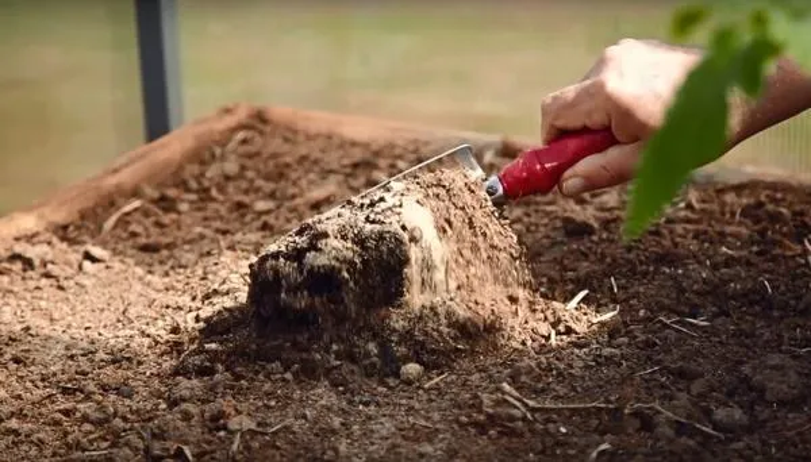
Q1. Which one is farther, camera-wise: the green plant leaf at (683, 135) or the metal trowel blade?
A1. The more distant is the metal trowel blade.

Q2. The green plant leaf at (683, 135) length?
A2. close to 0.3 feet

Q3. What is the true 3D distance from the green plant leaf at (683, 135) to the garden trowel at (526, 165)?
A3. That's roughly 1.3 feet.

